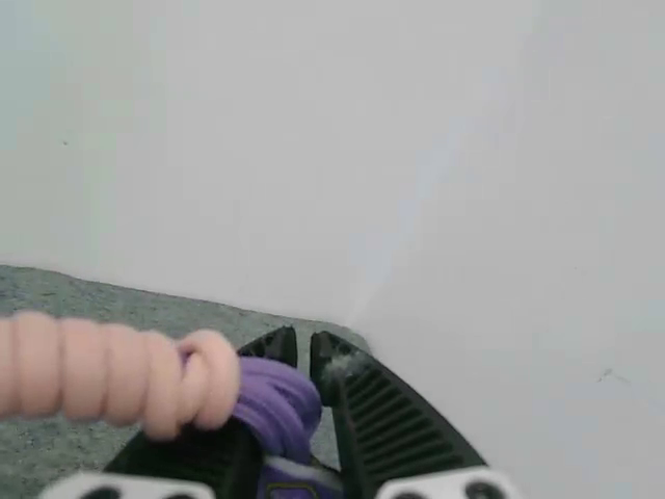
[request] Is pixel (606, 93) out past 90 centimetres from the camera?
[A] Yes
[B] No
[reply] [B]
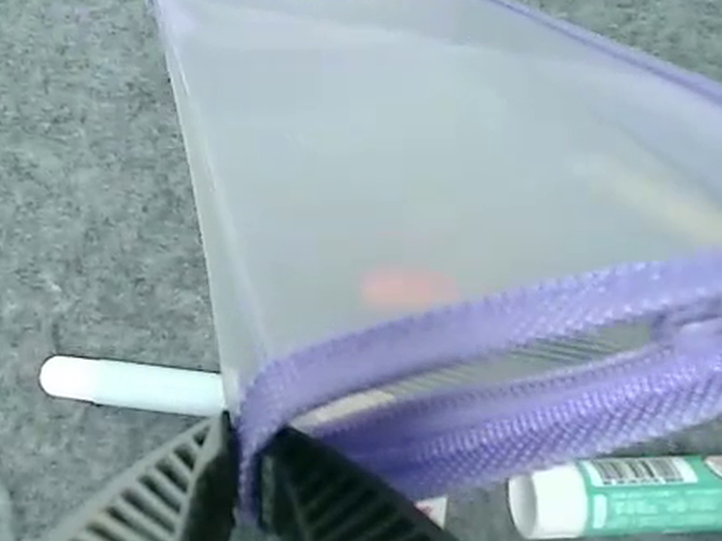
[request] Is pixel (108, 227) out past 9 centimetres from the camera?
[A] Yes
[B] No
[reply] [A]
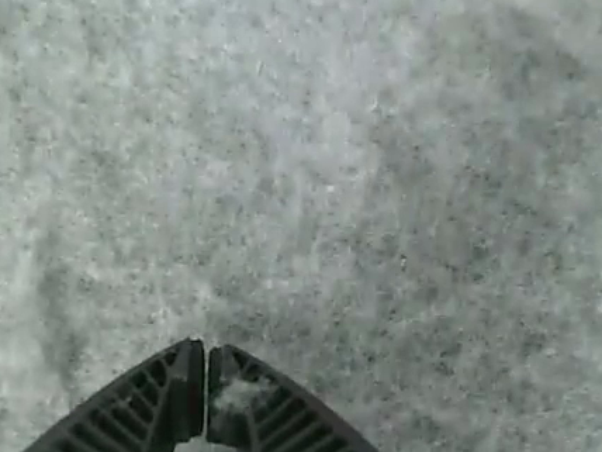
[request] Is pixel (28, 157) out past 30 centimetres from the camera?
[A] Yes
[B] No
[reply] [B]
